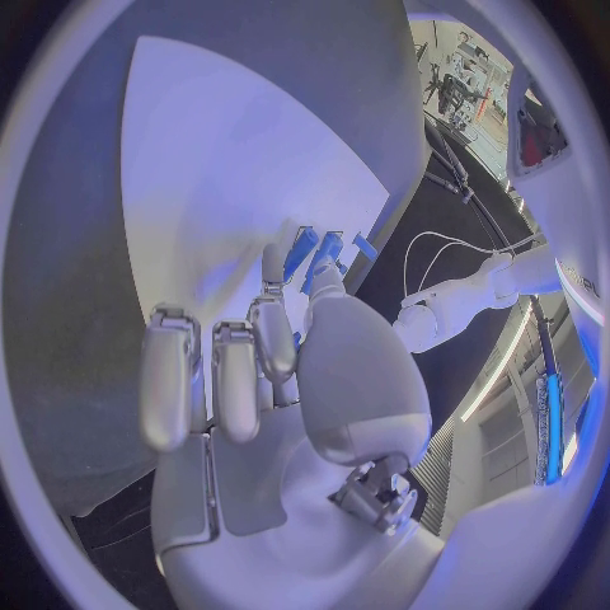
<question>What is the direct line distance between the surface at (356,155) and the surface at (337,128)?</question>
<answer>1.9 inches</answer>
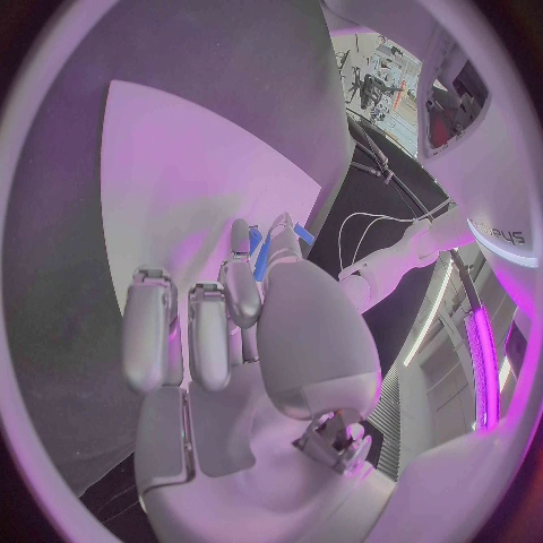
<question>What is the direct line distance between the surface at (251,101) and the surface at (215,145)?</question>
<answer>1.7 inches</answer>
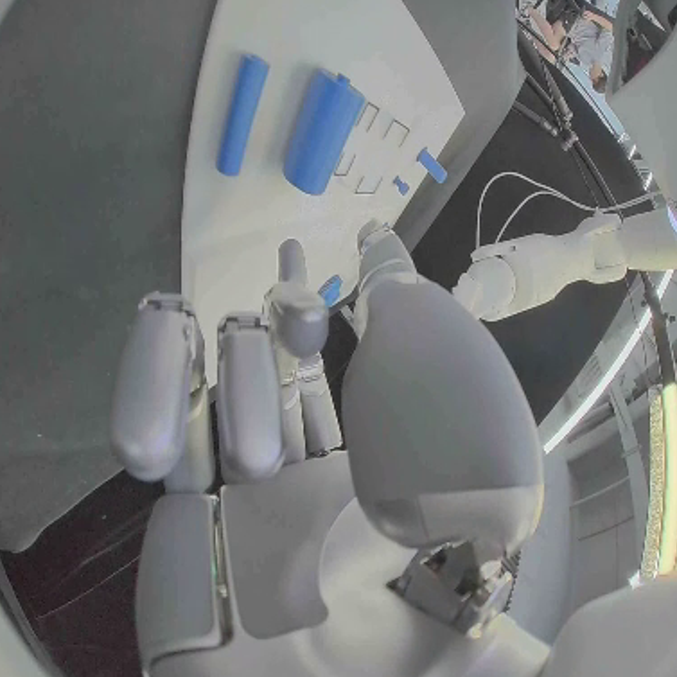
<question>What is the direct line distance between the surface at (333,85) and the surface at (541,126)?</question>
<answer>32.6 inches</answer>
